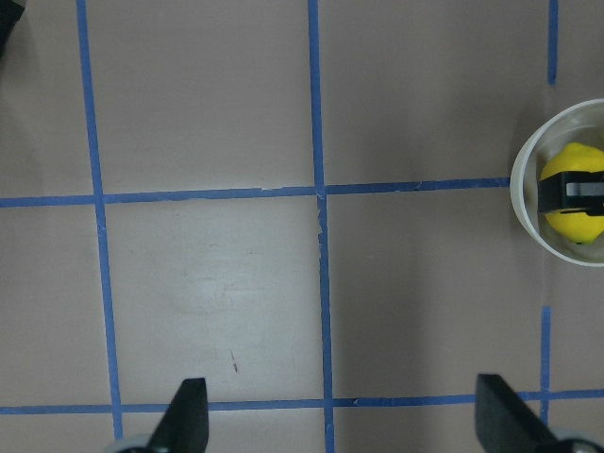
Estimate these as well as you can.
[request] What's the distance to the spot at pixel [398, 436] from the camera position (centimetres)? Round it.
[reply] About 50 cm.
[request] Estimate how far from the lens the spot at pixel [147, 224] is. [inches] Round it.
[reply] It's about 19 in away.
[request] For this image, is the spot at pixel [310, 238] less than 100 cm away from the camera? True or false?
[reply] True.
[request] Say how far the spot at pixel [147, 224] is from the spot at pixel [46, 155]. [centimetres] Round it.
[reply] That's roughly 13 cm.
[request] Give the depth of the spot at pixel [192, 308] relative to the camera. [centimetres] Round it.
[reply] It's roughly 48 cm from the lens.
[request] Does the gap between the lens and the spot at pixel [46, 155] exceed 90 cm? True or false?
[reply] False.
